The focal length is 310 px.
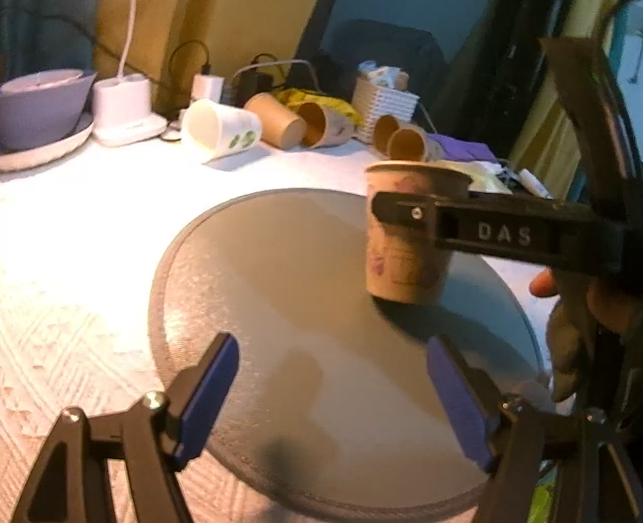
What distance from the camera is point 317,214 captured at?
297 mm

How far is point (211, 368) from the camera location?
91 mm

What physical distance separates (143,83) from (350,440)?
1.536 ft

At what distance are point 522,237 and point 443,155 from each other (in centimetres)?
44.7

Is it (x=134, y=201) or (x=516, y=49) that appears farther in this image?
(x=516, y=49)

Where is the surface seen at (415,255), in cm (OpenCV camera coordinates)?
(5.5, -0.4, 17.6)

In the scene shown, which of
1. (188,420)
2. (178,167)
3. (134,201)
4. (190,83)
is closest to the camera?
(188,420)

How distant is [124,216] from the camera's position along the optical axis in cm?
21.9

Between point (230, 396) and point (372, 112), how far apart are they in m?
0.53

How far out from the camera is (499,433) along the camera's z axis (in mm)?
63

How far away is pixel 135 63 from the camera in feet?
1.04

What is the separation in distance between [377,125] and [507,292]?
38.6 centimetres

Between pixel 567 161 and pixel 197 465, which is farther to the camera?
pixel 567 161

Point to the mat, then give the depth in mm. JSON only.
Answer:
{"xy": [280, 286], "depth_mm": 208}

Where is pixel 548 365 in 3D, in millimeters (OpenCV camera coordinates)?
(201, 92, 210)

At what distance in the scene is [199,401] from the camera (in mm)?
77

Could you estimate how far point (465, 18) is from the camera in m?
0.76

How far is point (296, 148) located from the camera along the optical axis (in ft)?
1.45
